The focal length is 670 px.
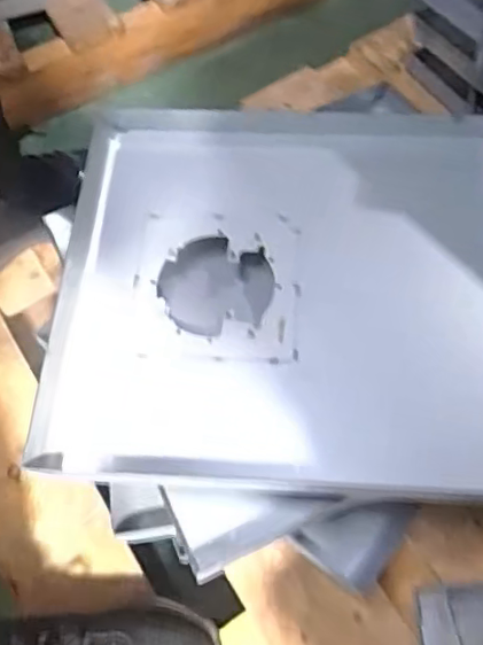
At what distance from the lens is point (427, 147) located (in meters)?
0.591

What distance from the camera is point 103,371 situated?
1.648ft

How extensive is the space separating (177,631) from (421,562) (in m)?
0.204

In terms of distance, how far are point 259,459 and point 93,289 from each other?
19.1 centimetres

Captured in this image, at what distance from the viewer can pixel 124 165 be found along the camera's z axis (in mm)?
600

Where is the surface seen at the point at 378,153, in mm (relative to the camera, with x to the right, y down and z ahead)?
(122, -152, 599)

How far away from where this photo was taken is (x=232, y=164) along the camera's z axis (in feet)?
1.973

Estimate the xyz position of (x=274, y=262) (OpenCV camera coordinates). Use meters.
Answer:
(0.027, -0.049, 0.545)

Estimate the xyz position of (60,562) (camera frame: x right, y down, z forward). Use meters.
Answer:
(-0.149, 0.198, 0.549)

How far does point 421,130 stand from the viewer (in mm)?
594

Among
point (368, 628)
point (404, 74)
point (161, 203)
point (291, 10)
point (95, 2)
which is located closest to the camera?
point (368, 628)

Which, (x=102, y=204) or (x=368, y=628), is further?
(x=102, y=204)

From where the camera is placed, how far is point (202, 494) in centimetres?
47.3

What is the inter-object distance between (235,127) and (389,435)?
0.314 meters

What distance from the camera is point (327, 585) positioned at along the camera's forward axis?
21.18 inches

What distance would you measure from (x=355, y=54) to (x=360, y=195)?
0.322 m

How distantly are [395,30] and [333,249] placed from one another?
414 millimetres

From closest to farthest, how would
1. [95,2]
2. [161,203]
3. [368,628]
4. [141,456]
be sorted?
[141,456] → [368,628] → [161,203] → [95,2]

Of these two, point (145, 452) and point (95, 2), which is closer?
point (145, 452)

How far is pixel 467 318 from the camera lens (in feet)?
1.668

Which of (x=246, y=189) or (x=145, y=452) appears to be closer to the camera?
(x=145, y=452)

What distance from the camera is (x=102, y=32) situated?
0.904 metres

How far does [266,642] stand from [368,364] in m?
0.232
